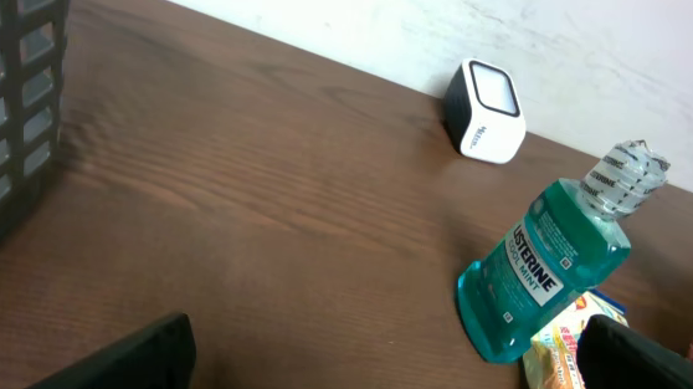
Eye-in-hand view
What's the actual width across the bottle at (559, 251)? Report lengths in inches. Answer in a sentence.
=> I'd estimate 2.4 in.
Can you tell how far the bottle at (559, 251) is from the camera? Report lengths in inches. Tell me briefly.
=> Around 9.7 in.
how long the bottle at (559, 251) is? Report lengths in inches. Answer in a sentence.
=> It comes to about 7.0 in.
